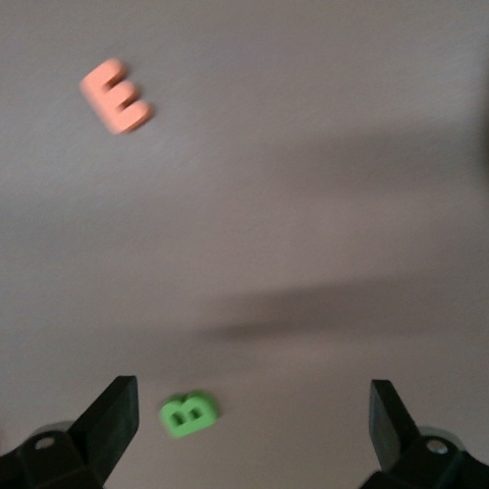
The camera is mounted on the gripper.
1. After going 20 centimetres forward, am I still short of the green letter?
no
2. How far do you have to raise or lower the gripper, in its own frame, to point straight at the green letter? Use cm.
down 4.7
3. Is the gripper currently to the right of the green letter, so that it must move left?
yes
